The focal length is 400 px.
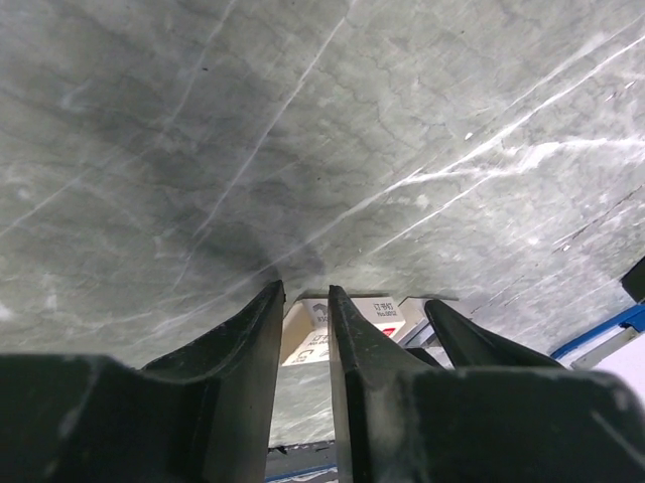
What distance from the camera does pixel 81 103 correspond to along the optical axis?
0.260ft

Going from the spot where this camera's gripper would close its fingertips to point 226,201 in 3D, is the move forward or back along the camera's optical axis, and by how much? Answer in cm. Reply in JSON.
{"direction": "back", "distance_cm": 3.6}

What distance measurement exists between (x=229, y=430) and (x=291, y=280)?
78 millimetres

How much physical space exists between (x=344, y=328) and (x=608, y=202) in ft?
0.68

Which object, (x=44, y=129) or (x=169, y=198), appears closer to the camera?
(x=44, y=129)

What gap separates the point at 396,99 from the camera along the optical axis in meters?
0.11

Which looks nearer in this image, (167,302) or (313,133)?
(313,133)

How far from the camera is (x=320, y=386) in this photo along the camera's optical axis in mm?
252

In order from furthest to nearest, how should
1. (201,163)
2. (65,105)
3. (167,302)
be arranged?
(167,302) → (201,163) → (65,105)

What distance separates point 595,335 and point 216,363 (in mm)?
570

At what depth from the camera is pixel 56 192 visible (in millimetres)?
91

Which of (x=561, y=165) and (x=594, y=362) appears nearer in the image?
(x=561, y=165)

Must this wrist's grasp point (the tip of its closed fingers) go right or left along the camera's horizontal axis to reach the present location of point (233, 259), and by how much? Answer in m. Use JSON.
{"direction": "left", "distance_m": 0.023}

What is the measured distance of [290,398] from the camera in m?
0.25

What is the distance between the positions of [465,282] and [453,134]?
0.12 meters

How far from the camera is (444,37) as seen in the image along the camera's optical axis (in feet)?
0.34

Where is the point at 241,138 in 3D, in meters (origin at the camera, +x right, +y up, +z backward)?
(-0.020, 0.027, -0.100)

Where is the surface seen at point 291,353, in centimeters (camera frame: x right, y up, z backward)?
(-1.2, -4.6, -16.4)

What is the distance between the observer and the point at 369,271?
0.17 m

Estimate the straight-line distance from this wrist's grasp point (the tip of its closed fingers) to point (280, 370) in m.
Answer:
0.08

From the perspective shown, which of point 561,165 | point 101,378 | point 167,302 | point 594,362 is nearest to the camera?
point 101,378

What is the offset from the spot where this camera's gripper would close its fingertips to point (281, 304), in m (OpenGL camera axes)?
(-0.009, -0.005, -0.001)

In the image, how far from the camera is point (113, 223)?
4.06 inches

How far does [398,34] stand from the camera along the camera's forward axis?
0.317ft

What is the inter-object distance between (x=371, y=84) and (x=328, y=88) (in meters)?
0.01

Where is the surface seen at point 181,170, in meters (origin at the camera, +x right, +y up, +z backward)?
(-0.035, 0.019, -0.100)
